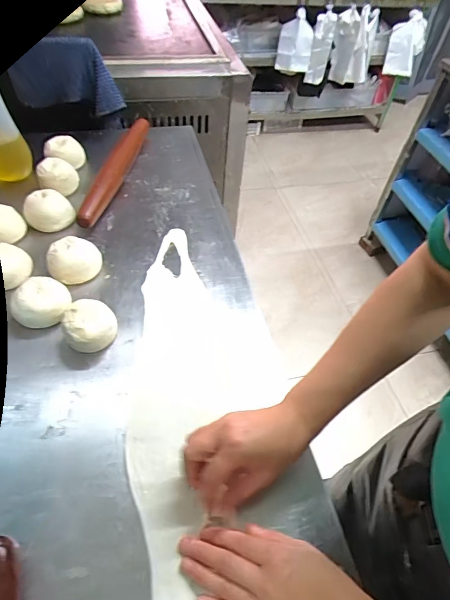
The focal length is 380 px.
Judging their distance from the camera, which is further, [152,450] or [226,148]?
[226,148]

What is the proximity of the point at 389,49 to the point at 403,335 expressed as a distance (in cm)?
263.6

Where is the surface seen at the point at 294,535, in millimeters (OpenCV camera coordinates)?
(70, 238, 383)

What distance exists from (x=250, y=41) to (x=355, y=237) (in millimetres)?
1508

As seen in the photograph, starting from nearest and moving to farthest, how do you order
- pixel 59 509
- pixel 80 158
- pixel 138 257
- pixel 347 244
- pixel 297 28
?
pixel 59 509
pixel 138 257
pixel 80 158
pixel 347 244
pixel 297 28

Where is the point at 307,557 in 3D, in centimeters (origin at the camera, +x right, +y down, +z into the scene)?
(7.3, 22.8, 33.6)

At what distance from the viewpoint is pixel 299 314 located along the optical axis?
5.367ft

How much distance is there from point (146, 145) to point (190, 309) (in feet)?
1.511

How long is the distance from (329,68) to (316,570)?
107.65 inches

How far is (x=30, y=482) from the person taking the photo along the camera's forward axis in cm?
40.6

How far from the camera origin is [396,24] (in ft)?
7.383

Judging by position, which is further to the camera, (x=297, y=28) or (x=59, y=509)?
(x=297, y=28)

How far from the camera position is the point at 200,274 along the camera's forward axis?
61.1cm

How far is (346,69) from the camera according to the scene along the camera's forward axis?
94.02 inches

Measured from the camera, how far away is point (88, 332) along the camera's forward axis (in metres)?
0.473

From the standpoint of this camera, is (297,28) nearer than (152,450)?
No

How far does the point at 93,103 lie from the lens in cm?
94.9

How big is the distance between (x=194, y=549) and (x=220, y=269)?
38.7cm

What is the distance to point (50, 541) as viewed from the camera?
366 millimetres

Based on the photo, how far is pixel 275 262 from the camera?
6.116 ft

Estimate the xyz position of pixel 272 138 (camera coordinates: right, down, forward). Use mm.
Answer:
(339, -1152, 2704)

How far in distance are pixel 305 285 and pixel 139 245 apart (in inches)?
49.28

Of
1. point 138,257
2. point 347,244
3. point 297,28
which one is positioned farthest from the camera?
point 297,28
